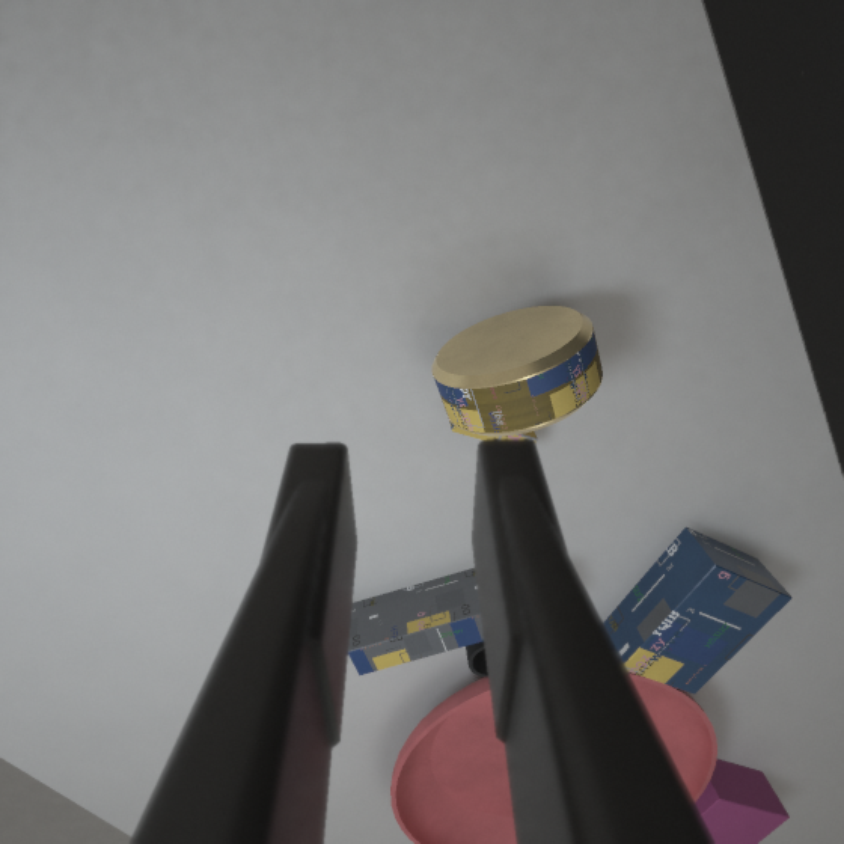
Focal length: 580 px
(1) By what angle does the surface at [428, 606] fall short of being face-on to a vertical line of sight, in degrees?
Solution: ~90 degrees
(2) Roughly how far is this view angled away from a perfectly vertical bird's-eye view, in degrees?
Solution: ~27 degrees
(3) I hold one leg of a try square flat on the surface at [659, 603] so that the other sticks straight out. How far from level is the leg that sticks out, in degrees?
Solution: ~0 degrees
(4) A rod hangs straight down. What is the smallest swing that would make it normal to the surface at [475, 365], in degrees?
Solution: ~90 degrees
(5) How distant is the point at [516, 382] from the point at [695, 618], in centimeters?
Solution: ~25.5 centimeters
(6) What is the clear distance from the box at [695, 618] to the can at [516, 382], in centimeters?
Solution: ~17.3 centimeters
